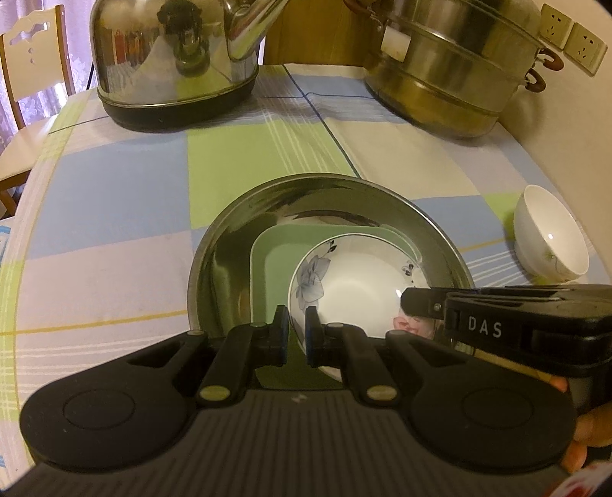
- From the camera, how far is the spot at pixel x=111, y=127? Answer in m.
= 0.287
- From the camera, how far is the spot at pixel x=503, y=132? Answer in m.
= 0.464
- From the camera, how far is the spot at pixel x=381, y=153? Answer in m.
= 0.325
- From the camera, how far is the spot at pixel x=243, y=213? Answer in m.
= 0.205
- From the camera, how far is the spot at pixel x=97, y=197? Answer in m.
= 0.227
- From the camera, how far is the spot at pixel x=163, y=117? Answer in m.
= 0.276
